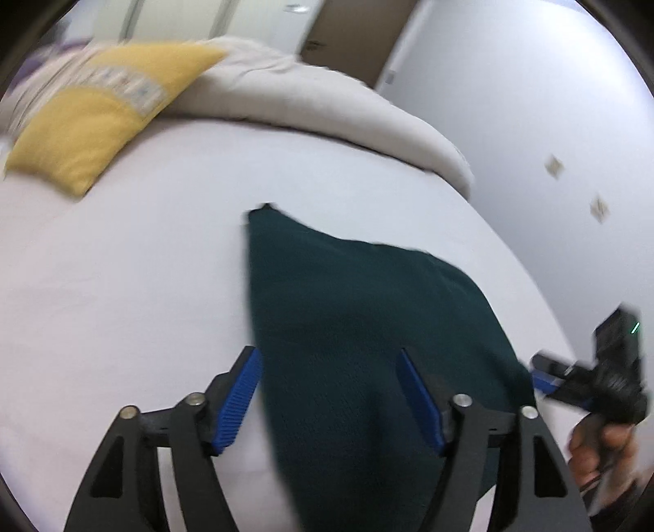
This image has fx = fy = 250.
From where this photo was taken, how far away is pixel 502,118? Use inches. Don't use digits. thirty-eight inches
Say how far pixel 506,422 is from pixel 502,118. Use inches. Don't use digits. sixty-seven inches
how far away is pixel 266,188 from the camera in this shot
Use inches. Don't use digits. twelve inches
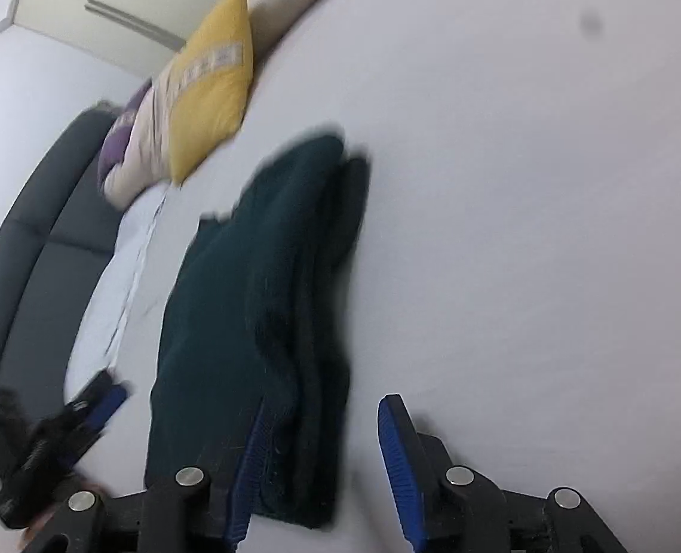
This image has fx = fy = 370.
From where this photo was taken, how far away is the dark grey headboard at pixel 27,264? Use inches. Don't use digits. forty-nine inches
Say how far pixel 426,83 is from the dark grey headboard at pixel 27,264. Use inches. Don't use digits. seventy-one inches
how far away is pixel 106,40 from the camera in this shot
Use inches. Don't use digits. seventy-six inches
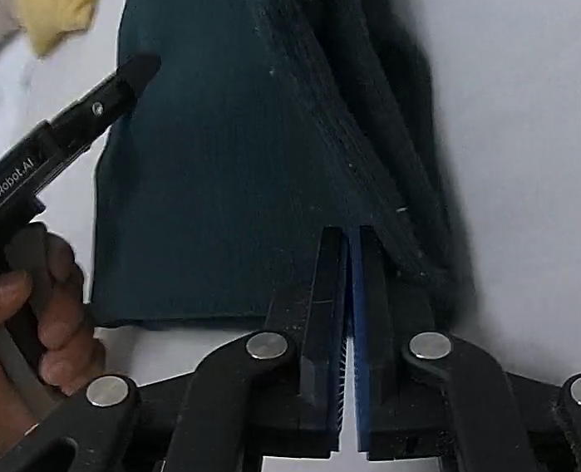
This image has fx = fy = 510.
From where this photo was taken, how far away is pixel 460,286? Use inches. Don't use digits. five inches
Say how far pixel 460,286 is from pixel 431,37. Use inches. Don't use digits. three inches
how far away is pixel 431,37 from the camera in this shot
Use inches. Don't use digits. five inches
